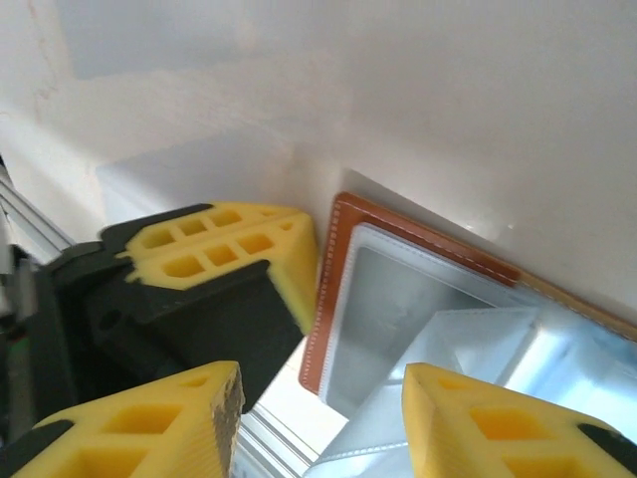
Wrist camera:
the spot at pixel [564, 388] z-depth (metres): 0.11
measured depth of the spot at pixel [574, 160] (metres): 0.09
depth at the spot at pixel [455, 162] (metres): 0.10
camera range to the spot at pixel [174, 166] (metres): 0.19
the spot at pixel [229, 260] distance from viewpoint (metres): 0.12
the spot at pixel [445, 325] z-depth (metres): 0.12
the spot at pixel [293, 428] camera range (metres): 0.23
